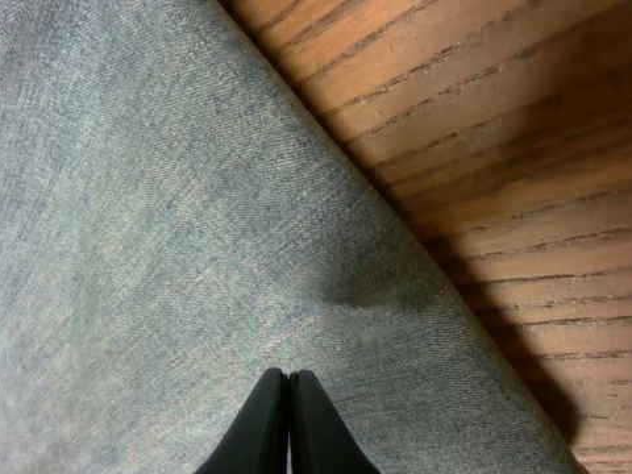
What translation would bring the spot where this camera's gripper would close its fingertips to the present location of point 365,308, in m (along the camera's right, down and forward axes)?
(0.019, -0.016, 0.019)

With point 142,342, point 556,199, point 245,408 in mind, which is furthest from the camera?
point 142,342

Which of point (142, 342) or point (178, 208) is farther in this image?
point (142, 342)

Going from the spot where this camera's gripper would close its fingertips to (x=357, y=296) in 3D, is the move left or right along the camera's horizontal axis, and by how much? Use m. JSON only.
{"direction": "right", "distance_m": 0.017}

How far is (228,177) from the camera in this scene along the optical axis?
0.12 meters

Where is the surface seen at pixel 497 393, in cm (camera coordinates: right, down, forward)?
(4.5, 3.9, 11.0)

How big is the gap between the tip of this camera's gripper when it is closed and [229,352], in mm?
46

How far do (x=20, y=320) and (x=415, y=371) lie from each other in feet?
0.56

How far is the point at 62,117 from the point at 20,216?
0.05m

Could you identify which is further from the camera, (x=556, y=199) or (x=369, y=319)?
(x=369, y=319)

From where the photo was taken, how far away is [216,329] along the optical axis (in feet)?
0.44

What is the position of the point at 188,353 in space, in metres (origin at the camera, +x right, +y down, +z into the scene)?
(-0.043, 0.040, 0.143)

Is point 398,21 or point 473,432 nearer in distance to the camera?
point 398,21

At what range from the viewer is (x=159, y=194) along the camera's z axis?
12.6cm

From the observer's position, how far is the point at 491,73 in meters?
0.09

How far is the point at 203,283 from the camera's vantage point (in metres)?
0.13

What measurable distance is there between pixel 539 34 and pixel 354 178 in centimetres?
4.6

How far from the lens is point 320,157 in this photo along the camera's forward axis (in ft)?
0.34

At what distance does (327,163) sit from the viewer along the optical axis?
0.340 feet

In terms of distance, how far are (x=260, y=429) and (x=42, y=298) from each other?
148mm

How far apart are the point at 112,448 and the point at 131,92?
15.2cm

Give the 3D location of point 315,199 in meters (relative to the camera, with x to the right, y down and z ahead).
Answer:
(0.000, -0.009, 0.107)

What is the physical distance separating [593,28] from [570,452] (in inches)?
3.92

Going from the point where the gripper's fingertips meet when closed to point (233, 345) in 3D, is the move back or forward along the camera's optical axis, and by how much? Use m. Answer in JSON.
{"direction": "forward", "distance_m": 0.040}

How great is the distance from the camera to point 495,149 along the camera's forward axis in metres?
0.09

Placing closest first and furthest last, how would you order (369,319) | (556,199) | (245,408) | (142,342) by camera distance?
1. (245,408)
2. (556,199)
3. (369,319)
4. (142,342)

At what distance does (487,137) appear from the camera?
9.3 cm
